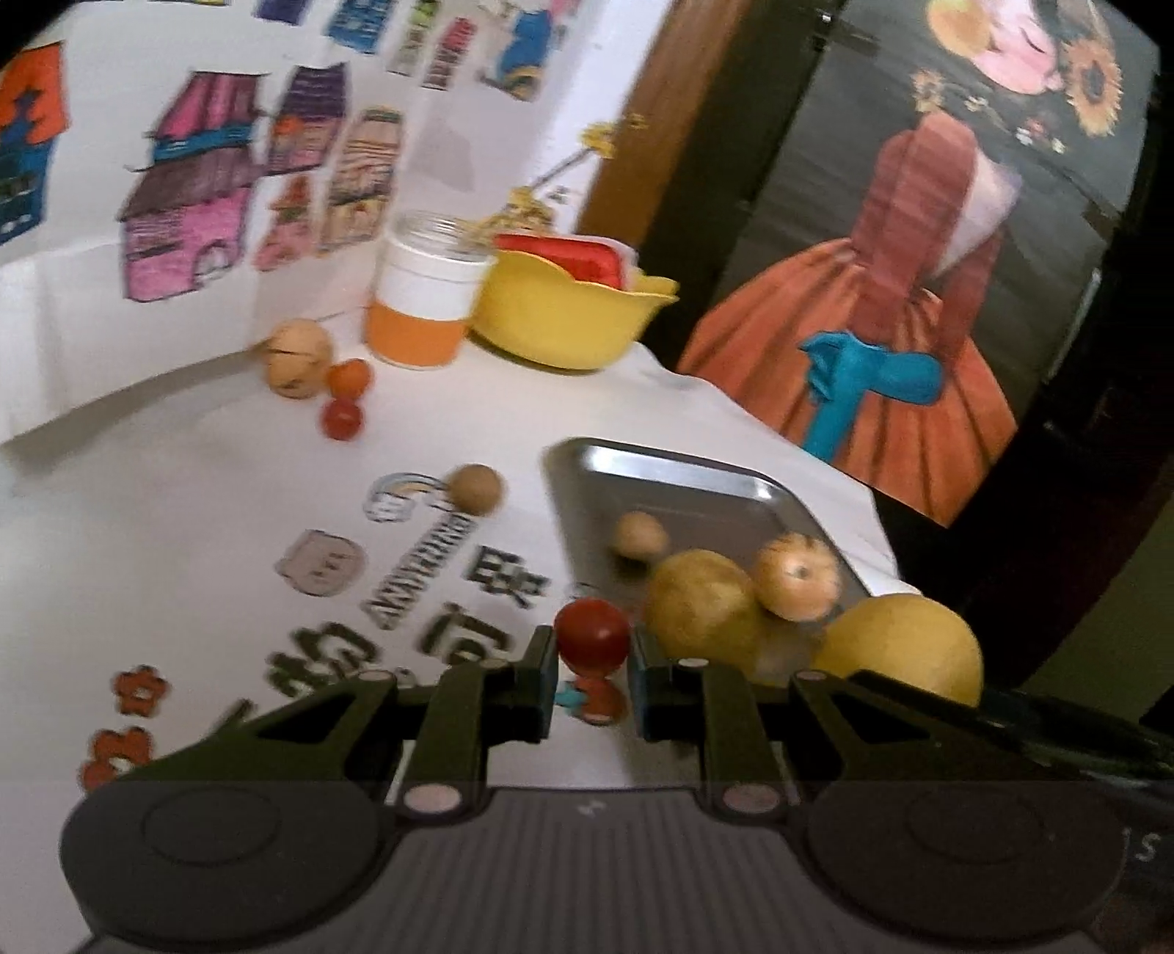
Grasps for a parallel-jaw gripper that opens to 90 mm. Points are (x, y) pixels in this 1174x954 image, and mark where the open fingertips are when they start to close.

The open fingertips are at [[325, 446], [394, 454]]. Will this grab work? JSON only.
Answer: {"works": false, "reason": "misses"}

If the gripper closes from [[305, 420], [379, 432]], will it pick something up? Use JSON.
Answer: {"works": true}

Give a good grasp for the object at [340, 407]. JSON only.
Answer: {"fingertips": [[302, 423], [379, 431]]}

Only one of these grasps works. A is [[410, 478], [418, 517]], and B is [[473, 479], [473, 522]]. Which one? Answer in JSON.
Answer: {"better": "B", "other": "misses"}

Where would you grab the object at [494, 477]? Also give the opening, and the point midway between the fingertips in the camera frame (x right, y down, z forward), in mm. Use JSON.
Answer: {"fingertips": [[429, 488], [516, 509]], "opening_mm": 48, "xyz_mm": [-63, -6, 284]}

